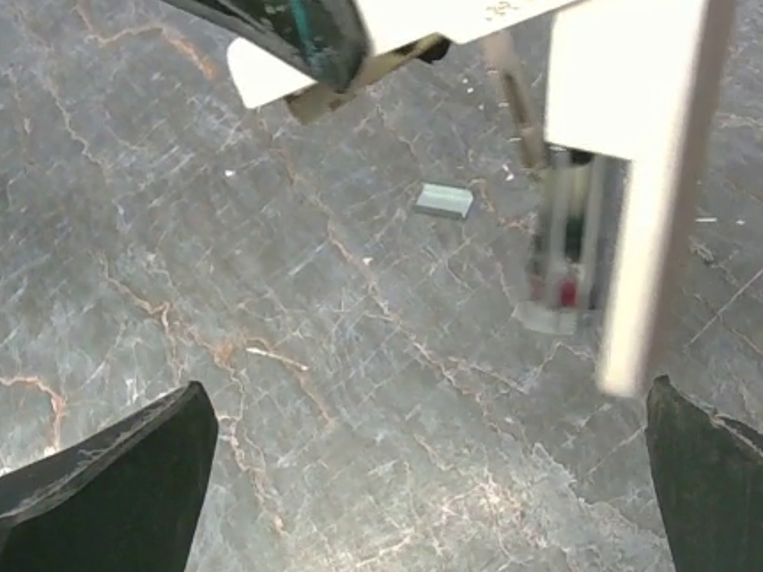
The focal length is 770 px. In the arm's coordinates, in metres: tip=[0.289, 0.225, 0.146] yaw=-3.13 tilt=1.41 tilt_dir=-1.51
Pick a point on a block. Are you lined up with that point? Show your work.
Block: at (445, 200)
Going straight down, the gripper lands at: (533, 551)
Offset right in the picture: about -0.031 m
Offset up in the picture: about 0.157 m
Picture right, in the arm's axes = (cos(yaw), sin(yaw)) = (cos(-3.13), sin(-3.13)) = (-1.000, -0.012)
Picture up, in the arm's axes = (-sin(yaw), cos(yaw)) = (0.012, -1.000)
Move = offset right * picture right + offset up * picture up = -0.031 * (-1.000, -0.012) + 0.157 * (0.012, -1.000) = (0.033, -0.157) m
Goal = tip + move = (0.289, 0.225) + (0.033, -0.157) = (0.322, 0.068) m
Distance to move = sqrt(0.033^2 + (-0.157)^2) = 0.160 m
Lined up (within 0.02 m)? 0.160 >= 0.02, so no
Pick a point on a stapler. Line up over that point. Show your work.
Stapler: at (636, 153)
Going straight down, the gripper lands at: (533, 551)
Offset right in the picture: about 0.044 m
Offset up in the picture: about 0.033 m
Picture right, in the arm's axes = (cos(yaw), sin(yaw)) = (cos(-3.13), sin(-3.13)) = (-1.000, -0.012)
Picture up, in the arm's axes = (-sin(yaw), cos(yaw)) = (0.012, -1.000)
Move = offset right * picture right + offset up * picture up = 0.044 * (-1.000, -0.012) + 0.033 * (0.012, -1.000) = (-0.044, -0.034) m
Goal = tip + move = (0.289, 0.225) + (-0.044, -0.034) = (0.245, 0.191) m
Distance to move = sqrt((-0.044)^2 + (-0.034)^2) = 0.056 m
Lined up already (within 0.02 m)? 0.056 >= 0.02, so no
